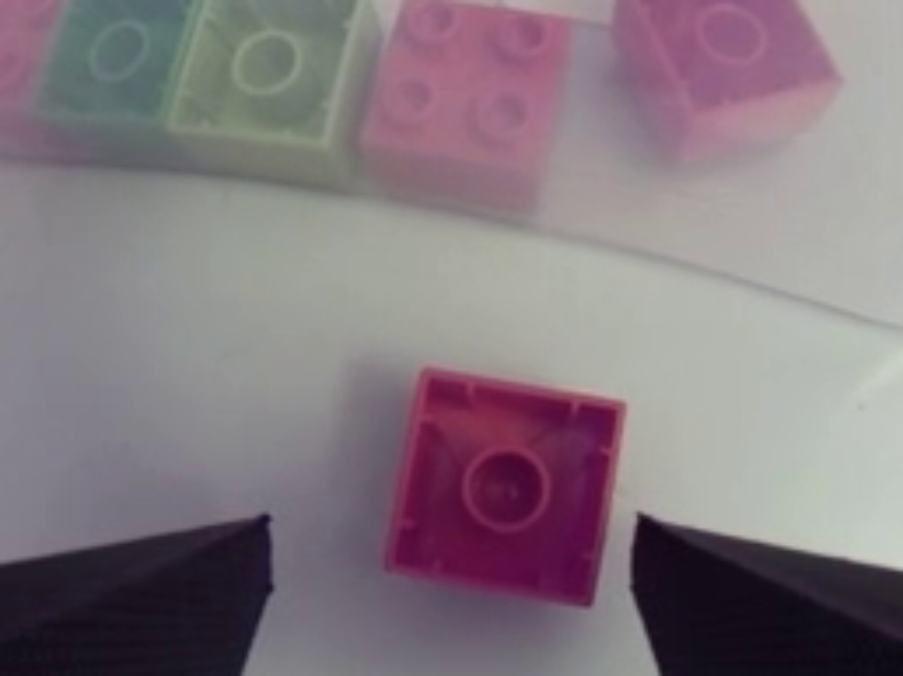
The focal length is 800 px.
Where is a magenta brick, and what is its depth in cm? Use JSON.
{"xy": [460, 124], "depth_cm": 13.3}
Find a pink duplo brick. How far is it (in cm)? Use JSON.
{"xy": [512, 443], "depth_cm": 12.0}
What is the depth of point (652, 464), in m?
0.138
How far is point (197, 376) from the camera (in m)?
0.148
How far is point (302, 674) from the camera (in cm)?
13.3
